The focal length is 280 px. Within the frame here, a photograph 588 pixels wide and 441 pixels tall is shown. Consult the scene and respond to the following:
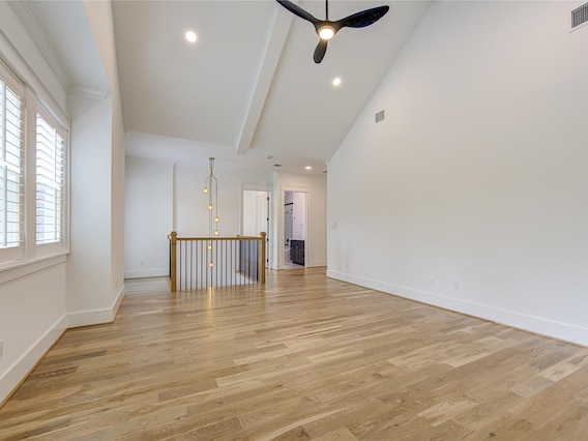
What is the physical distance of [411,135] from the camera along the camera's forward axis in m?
4.42

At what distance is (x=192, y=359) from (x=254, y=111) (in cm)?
377

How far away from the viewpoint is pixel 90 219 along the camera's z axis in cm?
314

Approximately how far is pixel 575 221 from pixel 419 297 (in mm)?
2107

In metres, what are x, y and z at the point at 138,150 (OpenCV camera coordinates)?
(-3.44, -1.55, 6.18)

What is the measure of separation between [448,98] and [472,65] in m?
0.45

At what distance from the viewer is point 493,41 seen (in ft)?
11.2

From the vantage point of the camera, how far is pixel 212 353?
2508mm

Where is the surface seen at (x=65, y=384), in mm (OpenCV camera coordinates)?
(-1637, 1178, 2018)

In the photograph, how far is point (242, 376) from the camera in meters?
2.12

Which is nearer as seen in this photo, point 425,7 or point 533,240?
point 533,240

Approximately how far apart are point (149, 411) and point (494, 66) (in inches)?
191

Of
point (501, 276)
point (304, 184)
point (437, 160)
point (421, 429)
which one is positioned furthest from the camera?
point (304, 184)

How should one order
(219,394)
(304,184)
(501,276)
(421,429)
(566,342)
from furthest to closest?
1. (304,184)
2. (501,276)
3. (566,342)
4. (219,394)
5. (421,429)

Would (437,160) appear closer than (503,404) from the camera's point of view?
No

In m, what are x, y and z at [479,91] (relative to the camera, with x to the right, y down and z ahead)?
(2.39, -1.66, 3.53)

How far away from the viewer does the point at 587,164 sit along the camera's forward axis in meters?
2.64

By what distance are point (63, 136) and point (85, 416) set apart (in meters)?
2.73

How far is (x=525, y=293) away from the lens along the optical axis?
3089 millimetres

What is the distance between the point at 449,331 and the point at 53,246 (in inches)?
165

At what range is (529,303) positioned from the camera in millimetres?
3053

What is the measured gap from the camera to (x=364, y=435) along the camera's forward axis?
1.51 meters
